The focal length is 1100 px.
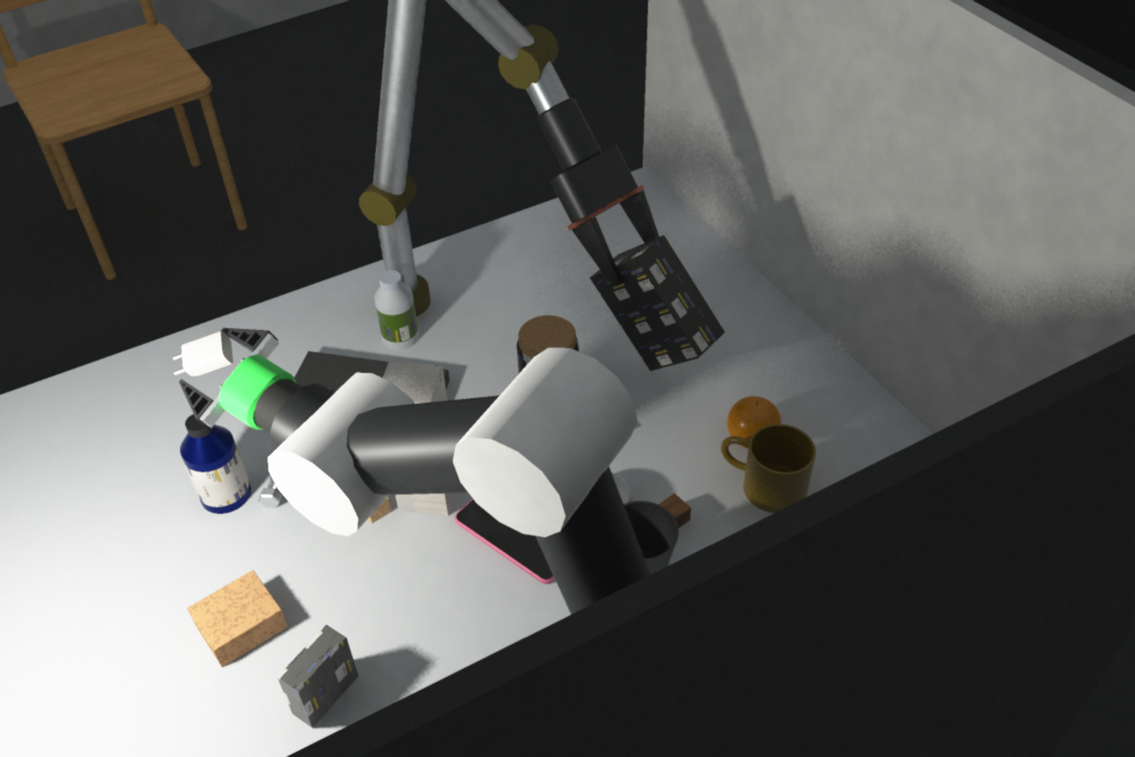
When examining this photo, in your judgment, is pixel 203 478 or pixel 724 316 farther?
pixel 724 316

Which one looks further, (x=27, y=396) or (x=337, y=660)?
(x=27, y=396)

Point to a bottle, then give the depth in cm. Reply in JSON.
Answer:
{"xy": [215, 467], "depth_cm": 133.3}

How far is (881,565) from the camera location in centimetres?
78.1

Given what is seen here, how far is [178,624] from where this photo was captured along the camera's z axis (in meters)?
1.28

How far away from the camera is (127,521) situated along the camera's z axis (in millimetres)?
1388

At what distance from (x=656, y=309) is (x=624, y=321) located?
69 millimetres

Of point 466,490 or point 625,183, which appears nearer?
point 466,490

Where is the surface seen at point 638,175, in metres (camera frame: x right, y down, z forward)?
(0.122, -0.346, 1.882)

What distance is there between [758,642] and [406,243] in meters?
0.96

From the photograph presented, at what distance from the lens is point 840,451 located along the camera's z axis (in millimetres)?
1444

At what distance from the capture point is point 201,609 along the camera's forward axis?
49.27 inches

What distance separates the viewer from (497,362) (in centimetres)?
157.2

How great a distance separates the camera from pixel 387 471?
0.98 meters

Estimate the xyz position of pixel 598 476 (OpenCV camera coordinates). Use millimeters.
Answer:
(25, 80, 900)

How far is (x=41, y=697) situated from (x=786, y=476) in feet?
2.90

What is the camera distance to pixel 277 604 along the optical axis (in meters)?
1.25

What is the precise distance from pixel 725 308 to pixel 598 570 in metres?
0.78
